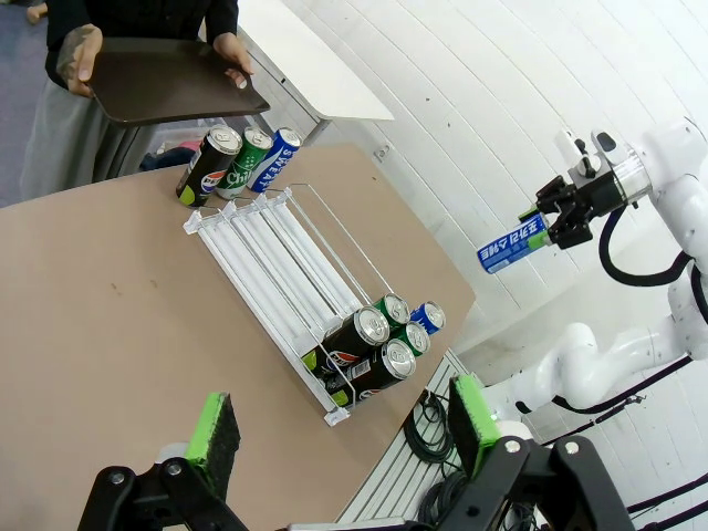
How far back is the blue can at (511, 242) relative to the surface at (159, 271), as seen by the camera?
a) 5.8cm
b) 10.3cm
b
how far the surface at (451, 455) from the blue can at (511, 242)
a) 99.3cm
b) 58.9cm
b
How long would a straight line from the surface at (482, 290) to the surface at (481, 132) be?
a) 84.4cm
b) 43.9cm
a
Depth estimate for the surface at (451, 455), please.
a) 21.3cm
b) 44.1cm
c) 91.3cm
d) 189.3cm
c
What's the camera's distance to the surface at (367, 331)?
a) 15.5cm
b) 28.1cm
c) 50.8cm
c
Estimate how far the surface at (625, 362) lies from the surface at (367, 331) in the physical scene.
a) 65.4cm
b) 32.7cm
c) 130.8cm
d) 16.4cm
a
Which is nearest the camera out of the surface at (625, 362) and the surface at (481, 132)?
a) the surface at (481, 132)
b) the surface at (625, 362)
b
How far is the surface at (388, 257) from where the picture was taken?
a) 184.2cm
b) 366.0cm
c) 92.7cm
c
